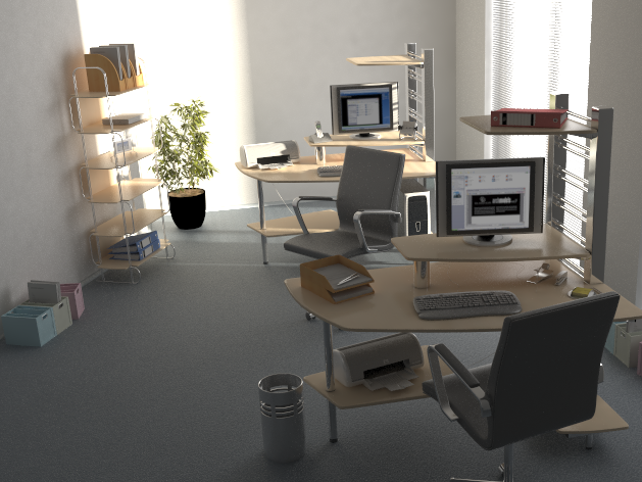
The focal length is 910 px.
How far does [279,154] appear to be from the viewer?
22.8ft

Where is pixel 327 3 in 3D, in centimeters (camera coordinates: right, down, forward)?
(6, -213, 826)

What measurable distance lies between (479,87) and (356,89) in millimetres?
1642

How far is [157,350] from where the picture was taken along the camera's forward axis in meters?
5.59

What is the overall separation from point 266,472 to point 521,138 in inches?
164

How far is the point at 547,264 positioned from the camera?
4360mm

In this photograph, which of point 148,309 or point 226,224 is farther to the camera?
point 226,224

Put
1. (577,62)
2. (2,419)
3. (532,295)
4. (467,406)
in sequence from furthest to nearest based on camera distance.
(577,62) > (2,419) > (532,295) > (467,406)

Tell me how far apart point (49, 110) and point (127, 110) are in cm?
107

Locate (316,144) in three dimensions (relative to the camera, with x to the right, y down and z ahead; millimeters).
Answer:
(-27, -727, 6896)

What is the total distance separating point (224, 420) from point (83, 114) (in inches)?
115

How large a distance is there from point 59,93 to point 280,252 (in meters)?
2.03

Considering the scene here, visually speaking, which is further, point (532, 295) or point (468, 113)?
point (468, 113)

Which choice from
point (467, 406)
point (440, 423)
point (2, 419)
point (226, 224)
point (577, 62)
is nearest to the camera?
point (467, 406)

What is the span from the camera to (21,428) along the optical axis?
187 inches

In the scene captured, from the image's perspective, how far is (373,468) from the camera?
4.16m

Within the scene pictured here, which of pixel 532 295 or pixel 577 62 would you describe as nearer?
pixel 532 295

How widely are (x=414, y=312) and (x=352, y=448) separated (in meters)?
0.80

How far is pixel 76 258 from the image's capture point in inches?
265

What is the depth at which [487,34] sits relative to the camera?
7.77 meters

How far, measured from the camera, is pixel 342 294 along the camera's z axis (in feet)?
13.8

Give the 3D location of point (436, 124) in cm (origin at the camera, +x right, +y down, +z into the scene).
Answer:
(112, -113, 876)

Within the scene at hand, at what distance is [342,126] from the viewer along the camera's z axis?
6955mm
